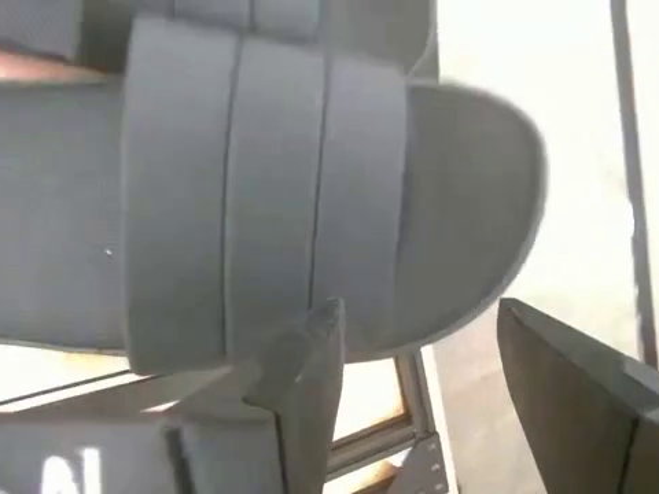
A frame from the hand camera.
Could you estimate how far pixel (431, 397) is from the camera? Reply in plain English.
Answer:
In camera coordinates, pixel (431, 397) has a depth of 0.393 m.
I'm wondering how far pixel (320, 343) is from pixel (430, 243). Reply in plain English.
Answer:
The direct distance between pixel (430, 243) and pixel (320, 343) works out to 0.074 m.
What distance is there between pixel (542, 85) and pixel (368, 431)? Reply in plain English.
Answer:
The actual distance between pixel (542, 85) and pixel (368, 431) is close to 1.251 m.
If you stretched a string from pixel (431, 397) straight to pixel (271, 288), how long would it be? Reply in plain English.
Answer:
Between pixel (431, 397) and pixel (271, 288), the distance is 0.307 m.
